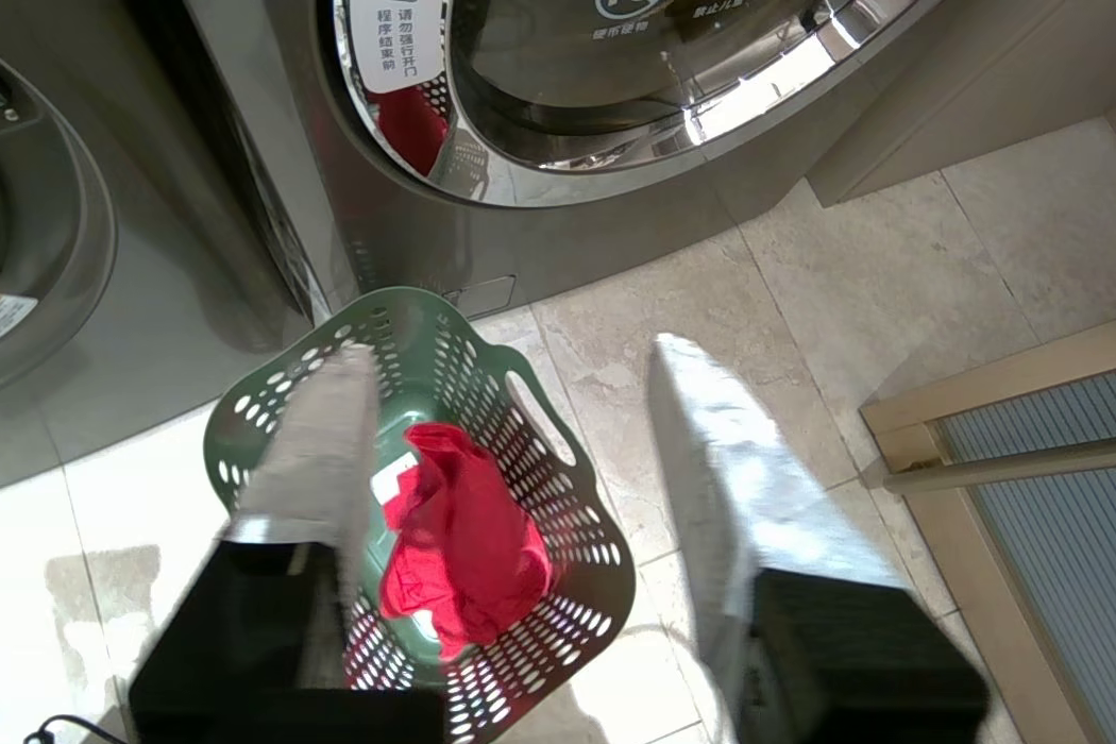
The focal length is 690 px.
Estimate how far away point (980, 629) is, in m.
0.877
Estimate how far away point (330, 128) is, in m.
0.455
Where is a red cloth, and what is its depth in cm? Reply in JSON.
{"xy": [469, 570], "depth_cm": 77.7}
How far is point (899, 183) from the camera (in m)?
0.997
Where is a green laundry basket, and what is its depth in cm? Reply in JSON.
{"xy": [492, 681], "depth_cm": 68.1}
